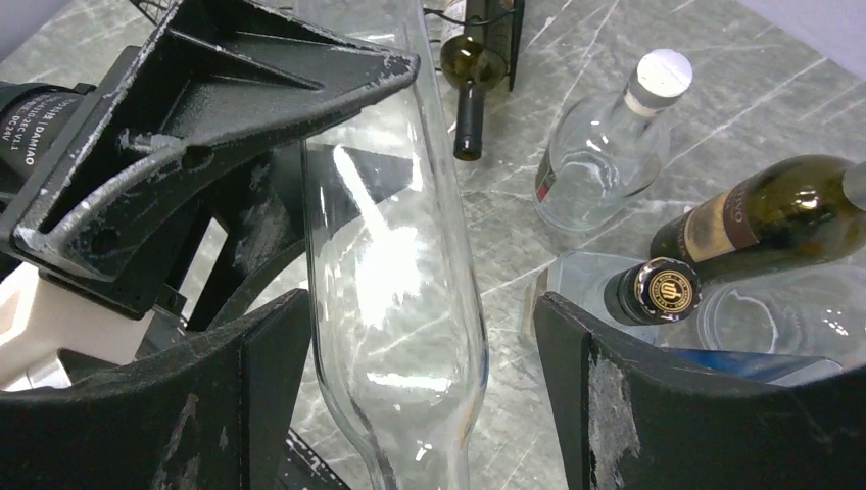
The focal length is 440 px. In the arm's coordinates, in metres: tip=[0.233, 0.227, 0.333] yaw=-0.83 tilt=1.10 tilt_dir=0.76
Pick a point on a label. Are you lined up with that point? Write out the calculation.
Label: pixel (717, 234)
Going straight down, the gripper lands at: (449, 331)
Offset right in the picture: about 0.210 m
Offset up in the picture: about 0.068 m
Picture right, in the arm's axes = (cos(yaw), sin(yaw)) = (cos(-0.83), sin(-0.83)) = (0.675, -0.738)
Picture up, in the arm's axes = (-sin(yaw), cos(yaw)) = (0.738, 0.675)
Move = offset right * picture right + offset up * picture up = 0.210 * (0.675, -0.738) + 0.068 * (0.738, 0.675) = (0.192, -0.109) m
New position = tip + move = (0.233, 0.227) + (0.192, -0.109) = (0.425, 0.118) m
Distance to move = sqrt(0.192^2 + (-0.109)^2) = 0.221 m
Lined up (within 0.02 m)? 0.221 >= 0.02, so no
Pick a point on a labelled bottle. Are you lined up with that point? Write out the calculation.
Labelled bottle: pixel (641, 298)
Going straight down, the gripper lands at: (449, 331)
Offset right in the picture: about 0.092 m
Offset up in the picture: about 0.006 m
Picture right, in the arm's axes = (cos(yaw), sin(yaw)) = (cos(-0.83), sin(-0.83)) = (0.675, -0.738)
Picture up, in the arm's axes = (-sin(yaw), cos(yaw)) = (0.738, 0.675)
Move = offset right * picture right + offset up * picture up = 0.092 * (0.675, -0.738) + 0.006 * (0.738, 0.675) = (0.067, -0.064) m
New position = tip + move = (0.233, 0.227) + (0.067, -0.064) = (0.300, 0.163) m
Distance to move = sqrt(0.067^2 + (-0.064)^2) = 0.093 m
Lined up (within 0.02 m)? 0.093 >= 0.02, so no
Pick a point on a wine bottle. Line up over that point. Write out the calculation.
Wine bottle: pixel (476, 43)
Going straight down, the gripper lands at: (449, 331)
Offset right in the picture: about 0.030 m
Offset up in the picture: about 0.286 m
Picture right, in the arm's axes = (cos(yaw), sin(yaw)) = (cos(-0.83), sin(-0.83)) = (0.675, -0.738)
Picture up, in the arm's axes = (-sin(yaw), cos(yaw)) = (0.738, 0.675)
Move = offset right * picture right + offset up * picture up = 0.030 * (0.675, -0.738) + 0.286 * (0.738, 0.675) = (0.231, 0.171) m
New position = tip + move = (0.233, 0.227) + (0.231, 0.171) = (0.464, 0.398) m
Distance to move = sqrt(0.231^2 + 0.171^2) = 0.287 m
Lined up already (within 0.02 m)? 0.287 >= 0.02, so no
